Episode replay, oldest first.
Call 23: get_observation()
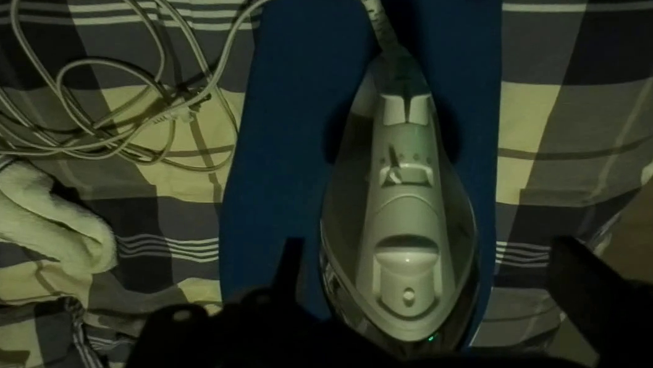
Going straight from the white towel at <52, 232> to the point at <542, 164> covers 55.4 centimetres.
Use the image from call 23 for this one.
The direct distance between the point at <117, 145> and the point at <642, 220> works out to 148.5 centimetres.
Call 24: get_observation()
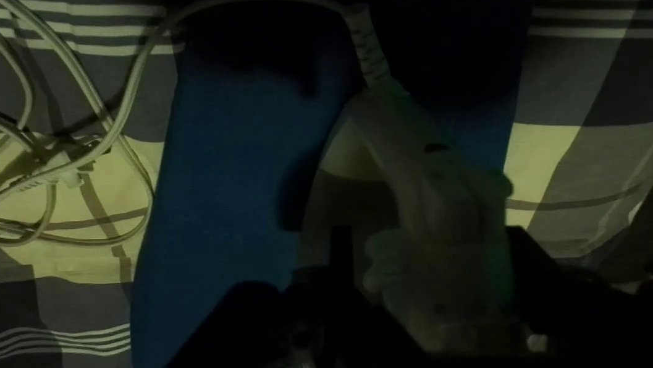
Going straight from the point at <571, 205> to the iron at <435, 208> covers 26.1 centimetres.
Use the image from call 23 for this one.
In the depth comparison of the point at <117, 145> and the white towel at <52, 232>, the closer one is the point at <117, 145>.
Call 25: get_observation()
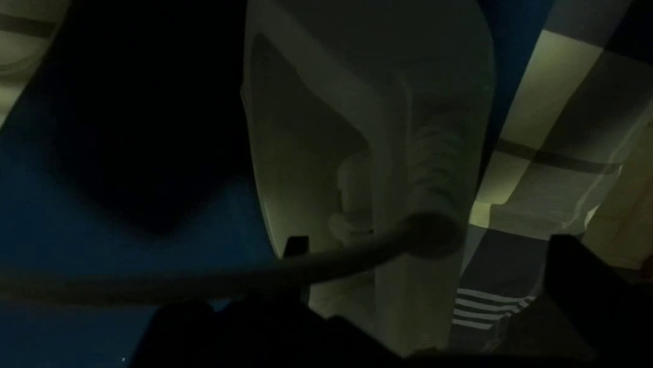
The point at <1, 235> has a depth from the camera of 27.6 centimetres.
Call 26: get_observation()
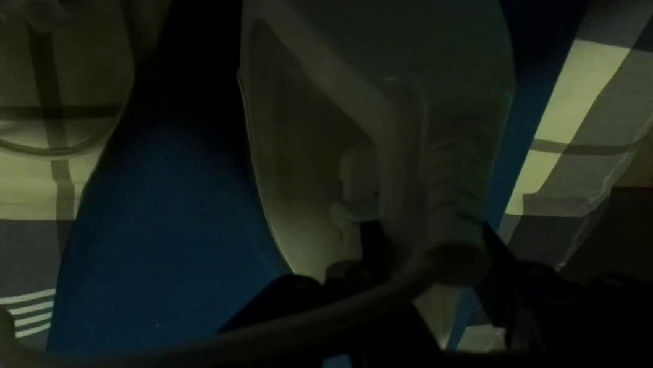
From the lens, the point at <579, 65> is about 28.6 centimetres away.
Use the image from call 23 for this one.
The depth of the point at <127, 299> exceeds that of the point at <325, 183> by 18.5 centimetres.
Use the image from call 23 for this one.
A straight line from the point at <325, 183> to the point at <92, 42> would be 24.3 centimetres long.
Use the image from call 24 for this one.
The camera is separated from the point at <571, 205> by 35.3 centimetres.
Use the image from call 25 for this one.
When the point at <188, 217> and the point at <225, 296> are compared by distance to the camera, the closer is the point at <225, 296>.
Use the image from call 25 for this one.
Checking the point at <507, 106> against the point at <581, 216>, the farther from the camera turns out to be the point at <581, 216>.
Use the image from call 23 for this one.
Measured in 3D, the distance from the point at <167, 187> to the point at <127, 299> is 23.9 centimetres.
